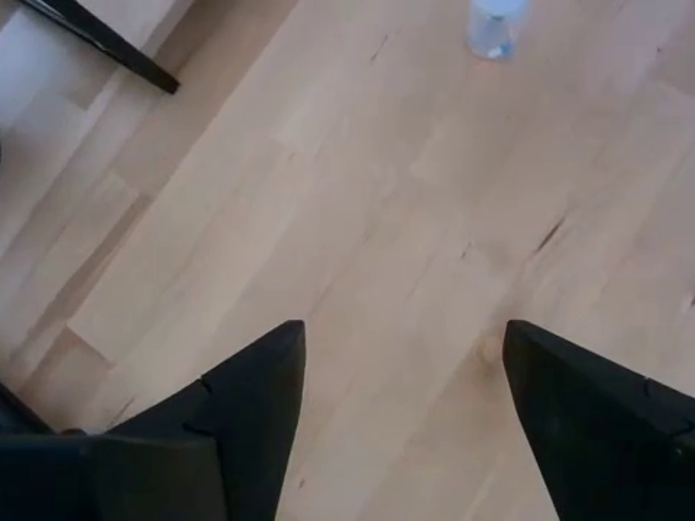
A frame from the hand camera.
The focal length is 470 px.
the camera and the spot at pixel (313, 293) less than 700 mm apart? Yes.
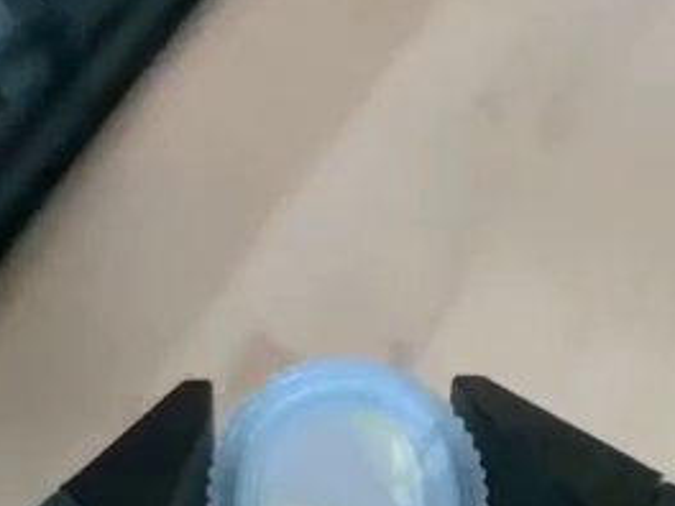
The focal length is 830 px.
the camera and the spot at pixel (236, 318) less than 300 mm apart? Yes.
